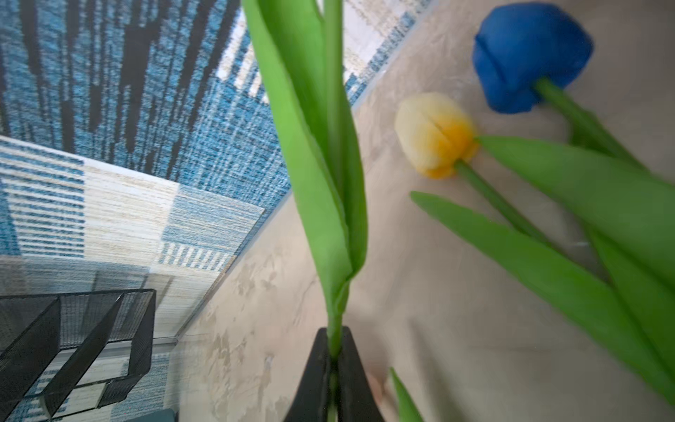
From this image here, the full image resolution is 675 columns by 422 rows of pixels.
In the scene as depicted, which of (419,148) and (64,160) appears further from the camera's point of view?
(64,160)

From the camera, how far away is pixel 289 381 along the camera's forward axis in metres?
0.205

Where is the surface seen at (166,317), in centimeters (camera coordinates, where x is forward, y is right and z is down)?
(57.7, -40.7, 24.9)

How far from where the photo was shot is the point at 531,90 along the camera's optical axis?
9.3cm

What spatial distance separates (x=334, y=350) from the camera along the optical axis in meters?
0.079

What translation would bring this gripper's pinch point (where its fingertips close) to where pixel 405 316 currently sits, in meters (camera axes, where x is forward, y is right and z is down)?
(0.039, 0.041, 0.006)

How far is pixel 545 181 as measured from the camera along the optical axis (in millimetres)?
81

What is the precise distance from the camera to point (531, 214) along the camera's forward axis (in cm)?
10.0

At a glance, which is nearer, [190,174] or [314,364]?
[314,364]

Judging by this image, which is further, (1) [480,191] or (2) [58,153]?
(2) [58,153]

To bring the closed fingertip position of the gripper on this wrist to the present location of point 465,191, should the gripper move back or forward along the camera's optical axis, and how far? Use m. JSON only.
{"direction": "forward", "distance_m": 0.029}

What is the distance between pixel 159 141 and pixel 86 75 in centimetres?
6.7

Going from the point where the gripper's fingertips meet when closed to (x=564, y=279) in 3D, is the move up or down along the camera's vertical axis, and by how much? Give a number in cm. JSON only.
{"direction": "up", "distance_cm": 3.0}

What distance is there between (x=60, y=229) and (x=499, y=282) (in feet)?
1.531

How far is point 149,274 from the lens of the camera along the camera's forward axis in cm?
42.4

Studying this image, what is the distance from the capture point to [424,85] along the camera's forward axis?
0.158m

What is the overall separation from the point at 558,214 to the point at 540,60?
0.055 m

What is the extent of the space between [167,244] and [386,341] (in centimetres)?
37.2

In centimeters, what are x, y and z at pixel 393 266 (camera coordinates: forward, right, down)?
(14.6, 3.7, 3.4)

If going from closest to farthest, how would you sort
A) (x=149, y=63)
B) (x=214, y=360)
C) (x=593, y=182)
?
(x=593, y=182), (x=149, y=63), (x=214, y=360)

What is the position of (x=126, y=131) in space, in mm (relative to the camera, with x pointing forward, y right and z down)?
(228, -199, -69)

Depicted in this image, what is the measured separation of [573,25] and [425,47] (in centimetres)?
9.2

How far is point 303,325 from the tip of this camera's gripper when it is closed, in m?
0.124

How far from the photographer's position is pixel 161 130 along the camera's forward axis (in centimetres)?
23.6

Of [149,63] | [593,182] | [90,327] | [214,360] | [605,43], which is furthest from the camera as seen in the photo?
[90,327]

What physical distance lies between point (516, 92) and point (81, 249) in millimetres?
509

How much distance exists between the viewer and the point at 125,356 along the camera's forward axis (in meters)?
0.631
